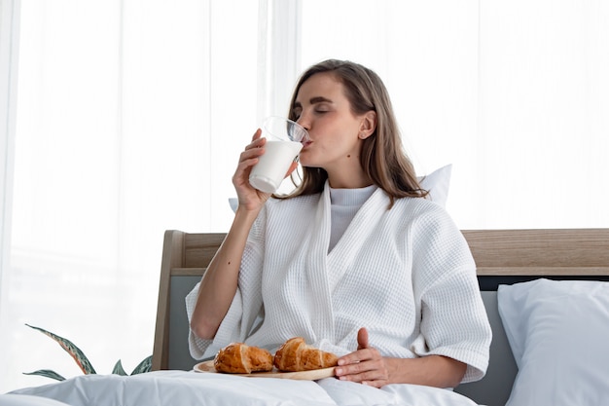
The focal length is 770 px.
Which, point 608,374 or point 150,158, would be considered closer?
point 608,374

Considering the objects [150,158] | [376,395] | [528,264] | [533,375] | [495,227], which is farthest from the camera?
[150,158]

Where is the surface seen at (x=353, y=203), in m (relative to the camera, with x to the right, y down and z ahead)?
(0.12, 0.00, 1.88)

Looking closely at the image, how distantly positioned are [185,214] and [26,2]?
1.10 metres

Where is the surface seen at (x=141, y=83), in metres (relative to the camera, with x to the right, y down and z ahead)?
(-0.63, -0.46, 3.00)

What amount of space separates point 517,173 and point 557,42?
446 millimetres

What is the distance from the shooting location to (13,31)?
120 inches

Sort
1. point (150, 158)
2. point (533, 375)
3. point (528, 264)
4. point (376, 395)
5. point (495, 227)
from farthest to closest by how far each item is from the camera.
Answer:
point (150, 158) > point (495, 227) > point (528, 264) > point (533, 375) > point (376, 395)

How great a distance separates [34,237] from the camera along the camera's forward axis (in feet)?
9.80

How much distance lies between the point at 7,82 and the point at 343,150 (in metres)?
1.77

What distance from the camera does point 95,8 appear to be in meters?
3.08

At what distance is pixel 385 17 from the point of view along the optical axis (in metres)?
2.68

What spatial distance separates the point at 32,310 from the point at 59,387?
2.00 meters

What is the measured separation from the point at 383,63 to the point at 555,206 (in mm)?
745

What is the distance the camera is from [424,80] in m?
2.61

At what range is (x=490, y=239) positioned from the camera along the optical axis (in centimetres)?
206

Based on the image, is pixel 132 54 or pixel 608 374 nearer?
pixel 608 374

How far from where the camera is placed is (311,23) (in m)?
2.79

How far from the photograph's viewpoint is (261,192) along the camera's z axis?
5.73 ft

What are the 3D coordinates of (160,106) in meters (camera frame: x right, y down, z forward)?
(-0.55, -0.37, 2.97)

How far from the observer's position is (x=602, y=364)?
159 centimetres

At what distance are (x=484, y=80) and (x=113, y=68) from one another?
1446mm

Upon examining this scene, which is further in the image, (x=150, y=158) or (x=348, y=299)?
(x=150, y=158)
